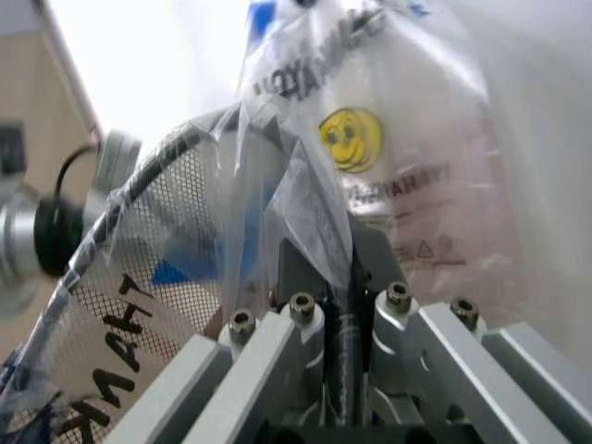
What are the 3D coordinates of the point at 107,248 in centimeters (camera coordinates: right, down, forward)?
(-12.3, 1.1, 19.9)

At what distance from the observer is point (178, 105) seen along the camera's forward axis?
2.117ft

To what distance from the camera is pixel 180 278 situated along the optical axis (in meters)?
0.211

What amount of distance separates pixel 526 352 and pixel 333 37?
34.9 centimetres

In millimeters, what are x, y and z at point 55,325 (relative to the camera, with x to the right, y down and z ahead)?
(-149, 47, 187)

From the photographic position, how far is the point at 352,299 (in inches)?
4.22

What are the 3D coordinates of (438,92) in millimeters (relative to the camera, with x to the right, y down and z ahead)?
(141, -96, 287)

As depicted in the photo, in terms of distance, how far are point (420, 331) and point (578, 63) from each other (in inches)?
13.47

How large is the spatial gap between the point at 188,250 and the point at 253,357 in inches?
5.79

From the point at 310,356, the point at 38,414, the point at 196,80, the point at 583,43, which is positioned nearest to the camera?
the point at 310,356

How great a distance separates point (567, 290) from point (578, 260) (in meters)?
0.032

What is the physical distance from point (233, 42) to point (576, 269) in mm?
527

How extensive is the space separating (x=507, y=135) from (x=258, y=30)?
33.5cm

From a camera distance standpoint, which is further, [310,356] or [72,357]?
[72,357]

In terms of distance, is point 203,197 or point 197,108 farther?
point 197,108

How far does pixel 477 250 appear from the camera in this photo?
0.990 feet

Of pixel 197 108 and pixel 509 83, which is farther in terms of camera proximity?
pixel 197 108

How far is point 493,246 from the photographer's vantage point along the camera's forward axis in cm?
29.0

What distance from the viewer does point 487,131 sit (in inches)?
10.58

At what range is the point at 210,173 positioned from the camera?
17.4cm

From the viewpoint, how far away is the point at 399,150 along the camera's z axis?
1.085 feet

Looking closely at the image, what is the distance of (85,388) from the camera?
0.193 metres

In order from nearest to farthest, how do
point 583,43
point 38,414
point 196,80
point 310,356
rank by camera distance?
point 310,356
point 38,414
point 583,43
point 196,80
